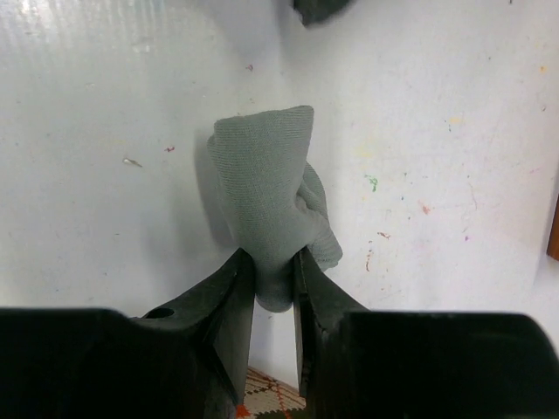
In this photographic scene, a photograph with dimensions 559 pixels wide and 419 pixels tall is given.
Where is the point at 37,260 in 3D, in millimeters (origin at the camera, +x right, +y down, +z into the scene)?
(-95, 20, 129)

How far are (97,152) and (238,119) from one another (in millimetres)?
57

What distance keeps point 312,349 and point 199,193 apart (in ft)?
0.38

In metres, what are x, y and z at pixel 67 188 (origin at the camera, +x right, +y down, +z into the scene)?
(-0.079, -0.007, 0.123)

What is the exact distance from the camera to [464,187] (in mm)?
190

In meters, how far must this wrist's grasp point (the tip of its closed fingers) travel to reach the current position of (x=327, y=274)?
0.04

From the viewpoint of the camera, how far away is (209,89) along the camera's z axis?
0.13 metres

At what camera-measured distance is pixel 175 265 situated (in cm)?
14.9

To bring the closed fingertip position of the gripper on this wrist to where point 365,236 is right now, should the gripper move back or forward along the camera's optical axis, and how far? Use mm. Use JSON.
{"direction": "forward", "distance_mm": 29}

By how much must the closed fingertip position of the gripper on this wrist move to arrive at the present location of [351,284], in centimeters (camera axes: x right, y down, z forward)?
(4.1, 2.3, 3.7)

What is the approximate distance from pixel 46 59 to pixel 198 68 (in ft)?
0.16

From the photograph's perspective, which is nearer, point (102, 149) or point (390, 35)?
point (102, 149)

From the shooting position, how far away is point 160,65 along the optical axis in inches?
4.71

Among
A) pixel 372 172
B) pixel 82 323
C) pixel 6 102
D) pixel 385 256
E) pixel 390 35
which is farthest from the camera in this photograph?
pixel 385 256

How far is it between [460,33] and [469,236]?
0.11 metres

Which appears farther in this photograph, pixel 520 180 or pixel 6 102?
pixel 520 180

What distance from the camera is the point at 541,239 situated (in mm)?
232

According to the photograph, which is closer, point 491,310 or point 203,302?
point 203,302

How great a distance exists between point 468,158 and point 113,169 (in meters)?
0.17

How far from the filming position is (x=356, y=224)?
0.570 ft

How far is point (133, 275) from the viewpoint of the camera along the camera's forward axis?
14.4 centimetres

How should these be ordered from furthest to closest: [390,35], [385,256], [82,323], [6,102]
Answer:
[385,256] > [390,35] > [6,102] > [82,323]

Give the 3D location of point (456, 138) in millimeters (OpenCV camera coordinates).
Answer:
(87, -36, 176)

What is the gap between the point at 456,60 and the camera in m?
0.16

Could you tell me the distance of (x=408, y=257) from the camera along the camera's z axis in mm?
194

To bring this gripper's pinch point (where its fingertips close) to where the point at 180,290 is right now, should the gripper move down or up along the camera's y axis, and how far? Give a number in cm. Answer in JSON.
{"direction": "down", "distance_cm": 1.9}

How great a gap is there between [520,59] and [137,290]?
215 mm
